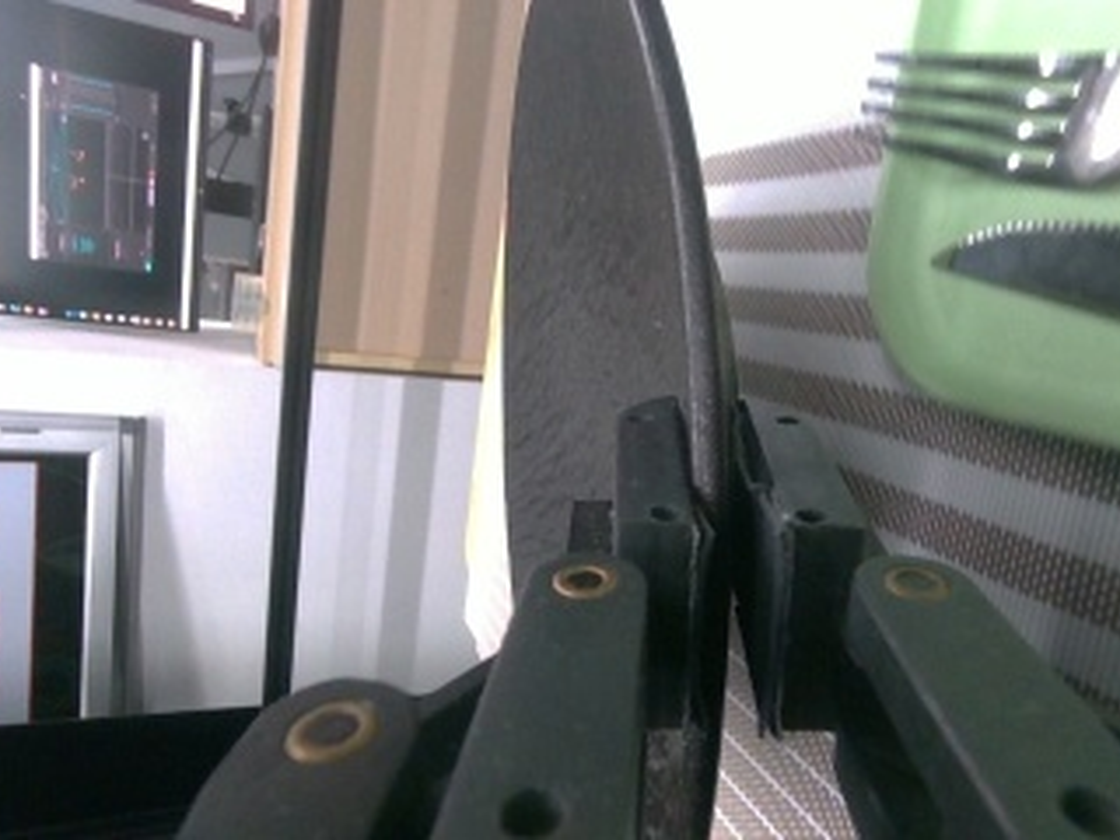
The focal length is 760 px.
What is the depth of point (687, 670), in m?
0.081
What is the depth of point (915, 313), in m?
0.175
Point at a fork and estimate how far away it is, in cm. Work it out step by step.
Pixel: (1065, 113)
Endpoints: (1118, 54), (1118, 173)
Apparent size = 173 - 54 = 119 px
Actual size ≈ 2.3 cm
Distance from the camera = focal length · actual size / apparent size = 760 · 2.3 / 119 = 14.7 cm
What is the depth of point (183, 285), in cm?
161.5
